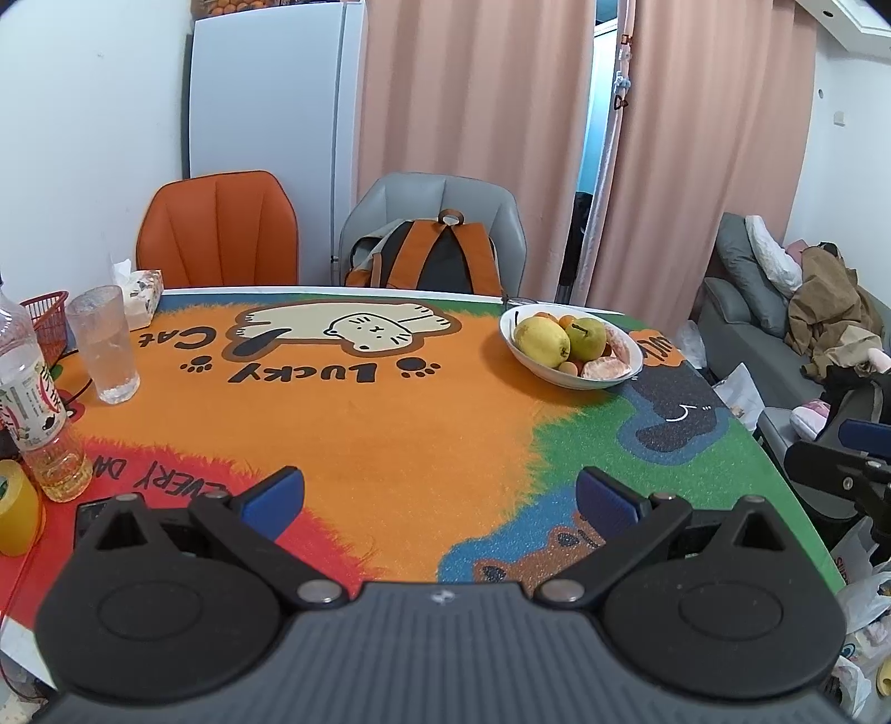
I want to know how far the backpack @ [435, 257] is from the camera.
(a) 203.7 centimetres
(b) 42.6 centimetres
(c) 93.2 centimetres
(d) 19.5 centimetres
(c)
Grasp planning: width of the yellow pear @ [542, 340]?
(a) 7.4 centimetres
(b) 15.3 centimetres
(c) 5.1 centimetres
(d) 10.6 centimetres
(a)
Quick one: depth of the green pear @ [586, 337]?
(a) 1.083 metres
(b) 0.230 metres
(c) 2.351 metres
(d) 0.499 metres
(d)
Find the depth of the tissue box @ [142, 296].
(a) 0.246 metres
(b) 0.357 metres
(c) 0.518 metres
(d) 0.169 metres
(c)
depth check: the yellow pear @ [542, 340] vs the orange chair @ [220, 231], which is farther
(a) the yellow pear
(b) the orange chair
(b)
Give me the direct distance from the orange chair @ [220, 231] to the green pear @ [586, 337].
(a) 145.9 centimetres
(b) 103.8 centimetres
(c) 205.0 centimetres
(b)
